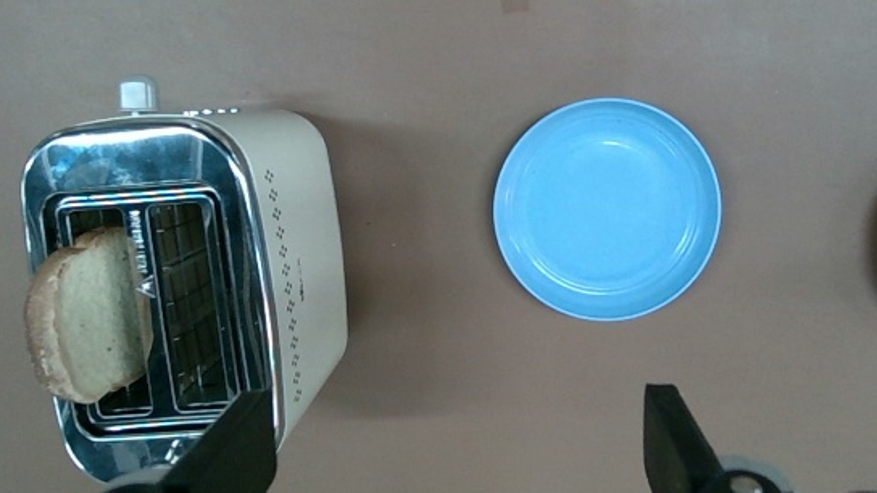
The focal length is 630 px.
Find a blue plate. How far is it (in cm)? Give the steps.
Pixel: (606, 194)
Endpoints: (494, 209), (719, 209)
Span in pixels = 719 − 494 = 225 px
Real span ≈ 19.8 cm
Distance from the camera = focal length × real span ÷ span in pixels = 630 × 19.8 ÷ 225 = 55.4 cm
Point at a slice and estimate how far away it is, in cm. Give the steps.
Pixel: (87, 318)
Endpoints: (69, 249), (105, 394)
Span in pixels = √((105 − 69)² + (394 − 249)²) = 149 px
Real span ≈ 9.6 cm
Distance from the camera = focal length × real span ÷ span in pixels = 630 × 9.6 ÷ 149 = 40.6 cm
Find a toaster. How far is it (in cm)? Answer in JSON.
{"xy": [220, 194], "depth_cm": 39.1}
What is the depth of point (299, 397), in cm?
44.5
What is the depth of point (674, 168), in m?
0.554
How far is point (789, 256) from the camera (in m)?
0.571
